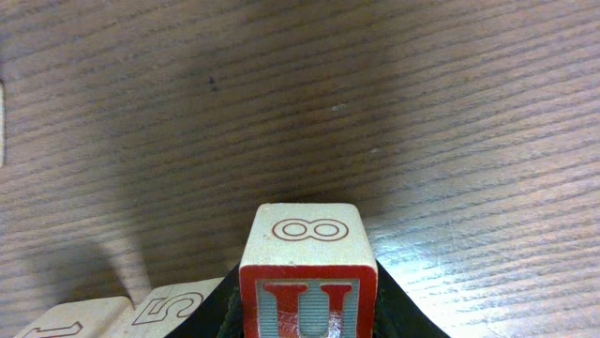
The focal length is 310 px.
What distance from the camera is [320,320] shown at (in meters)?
0.070

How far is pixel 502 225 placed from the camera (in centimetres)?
9.9

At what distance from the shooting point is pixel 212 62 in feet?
0.300

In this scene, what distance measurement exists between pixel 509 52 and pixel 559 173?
4.1 cm

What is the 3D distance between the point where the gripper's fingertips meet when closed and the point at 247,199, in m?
0.030

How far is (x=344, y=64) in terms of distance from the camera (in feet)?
0.296

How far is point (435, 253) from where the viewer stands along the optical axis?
10.2cm

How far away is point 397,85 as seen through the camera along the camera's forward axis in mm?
91

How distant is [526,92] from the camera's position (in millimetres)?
90

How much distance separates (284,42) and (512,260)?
4.03 inches

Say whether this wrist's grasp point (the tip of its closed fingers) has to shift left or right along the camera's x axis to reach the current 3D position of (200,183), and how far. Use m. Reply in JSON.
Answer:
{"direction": "left", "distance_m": 0.032}

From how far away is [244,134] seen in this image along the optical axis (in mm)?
96

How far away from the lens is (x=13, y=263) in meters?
0.107

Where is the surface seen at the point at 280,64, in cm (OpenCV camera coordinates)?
(-0.6, -3.1, 9.1)

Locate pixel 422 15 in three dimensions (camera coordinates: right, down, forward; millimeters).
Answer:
(34, -44, 87)

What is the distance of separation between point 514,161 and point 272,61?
0.081m

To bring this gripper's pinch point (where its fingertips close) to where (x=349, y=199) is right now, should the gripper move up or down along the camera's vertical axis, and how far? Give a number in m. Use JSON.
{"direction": "up", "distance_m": 0.024}

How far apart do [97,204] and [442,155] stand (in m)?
0.114

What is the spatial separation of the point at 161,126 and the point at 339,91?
5.7cm

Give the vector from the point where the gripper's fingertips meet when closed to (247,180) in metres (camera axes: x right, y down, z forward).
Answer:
(-0.017, -0.030, 0.003)

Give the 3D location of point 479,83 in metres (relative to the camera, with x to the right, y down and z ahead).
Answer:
(0.053, -0.026, 0.090)

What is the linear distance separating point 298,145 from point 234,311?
0.050m
